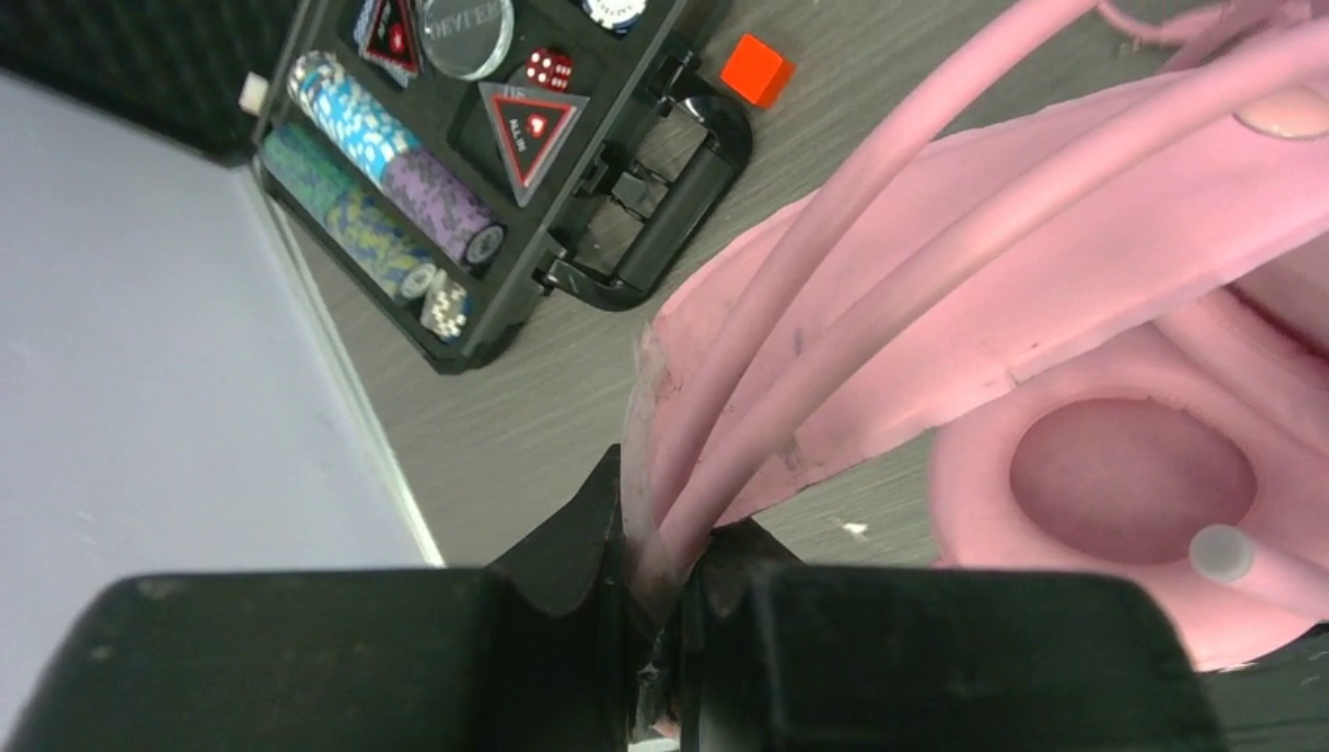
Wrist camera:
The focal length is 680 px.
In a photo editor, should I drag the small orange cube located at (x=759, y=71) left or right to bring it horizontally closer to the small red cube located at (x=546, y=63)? Left.
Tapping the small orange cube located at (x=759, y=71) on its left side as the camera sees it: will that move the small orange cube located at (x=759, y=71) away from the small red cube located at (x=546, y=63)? Yes.
